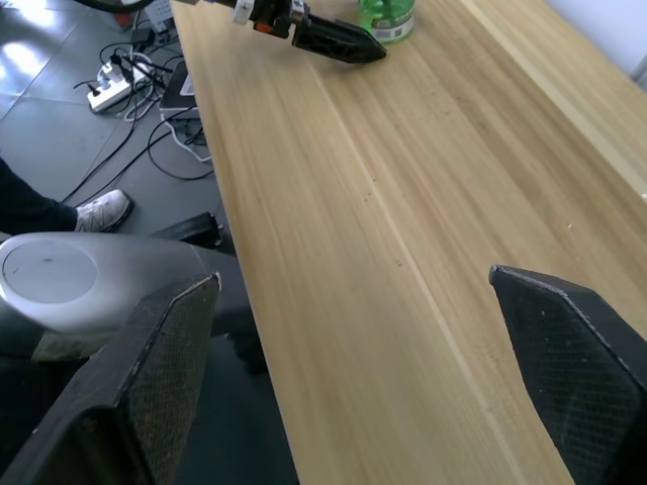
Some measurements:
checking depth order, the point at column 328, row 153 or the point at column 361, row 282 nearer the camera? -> The point at column 361, row 282
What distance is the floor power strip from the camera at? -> Approximately 1.207 meters
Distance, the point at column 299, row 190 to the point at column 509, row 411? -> Approximately 0.181 meters
